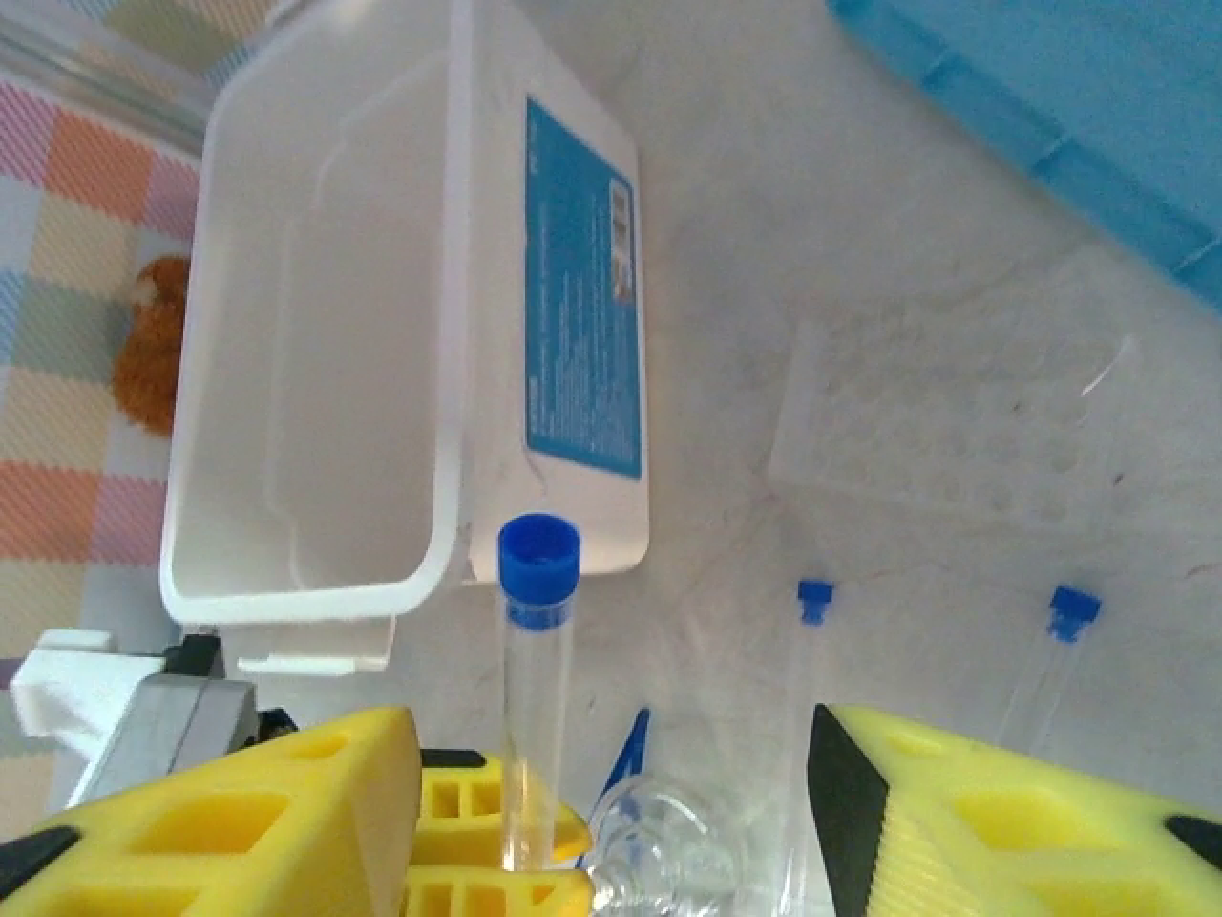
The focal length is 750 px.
Q1. If the robot picked up the blue cap at [1075, 606] and set it down at the white box at [358, 440], would the object move farther from the camera or closer to the camera?
A1. Farther.

Q2. Compared to the blue lid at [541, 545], is the blue cap at [1075, 606] more to the left or to the right in this photo?
A2. Right.

Q3. If the white box at [358, 440] were slid to the blue cap at [1075, 606], which way would it move in the image, down or up?
A3. Down.

Q4. Which way must the white box at [358, 440] move to reach the blue cap at [1075, 606], left or right?
A4. Right.

Q5. Benchmarked against the blue lid, is the blue cap at [1075, 606] farther or closer from the viewer's standpoint?
A5. Farther.

